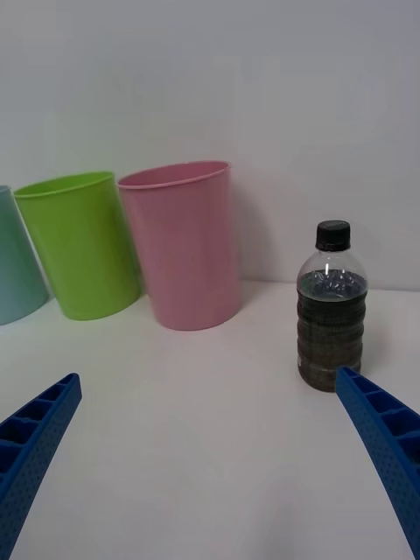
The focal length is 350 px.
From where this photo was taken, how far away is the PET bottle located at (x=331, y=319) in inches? 13.1 in
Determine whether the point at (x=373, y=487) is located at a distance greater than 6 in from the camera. yep
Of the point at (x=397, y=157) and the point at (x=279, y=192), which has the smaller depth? the point at (x=397, y=157)
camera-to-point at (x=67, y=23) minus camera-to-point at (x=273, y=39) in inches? 3.4 in
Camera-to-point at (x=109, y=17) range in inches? 20.3 in
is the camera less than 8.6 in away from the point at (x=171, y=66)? nope
